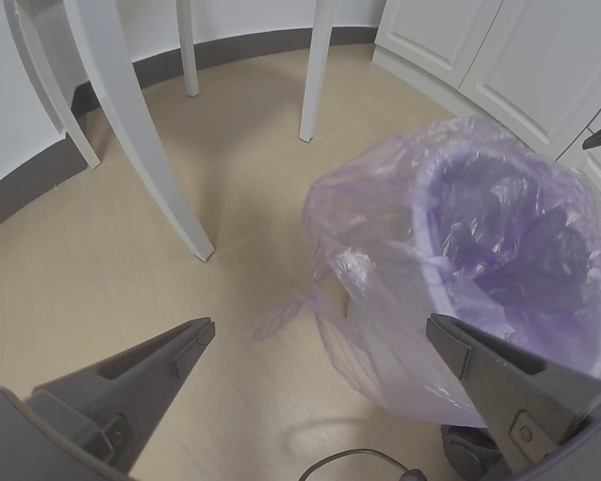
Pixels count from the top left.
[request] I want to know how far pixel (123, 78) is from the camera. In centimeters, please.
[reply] 10.5 cm
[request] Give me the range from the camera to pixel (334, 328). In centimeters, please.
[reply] 32.0 cm
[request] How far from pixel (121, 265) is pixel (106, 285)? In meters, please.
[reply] 0.039 m
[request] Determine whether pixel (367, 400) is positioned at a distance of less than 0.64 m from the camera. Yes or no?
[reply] yes
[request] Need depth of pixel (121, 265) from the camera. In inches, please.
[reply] 12.8 in
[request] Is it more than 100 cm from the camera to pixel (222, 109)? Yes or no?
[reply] no
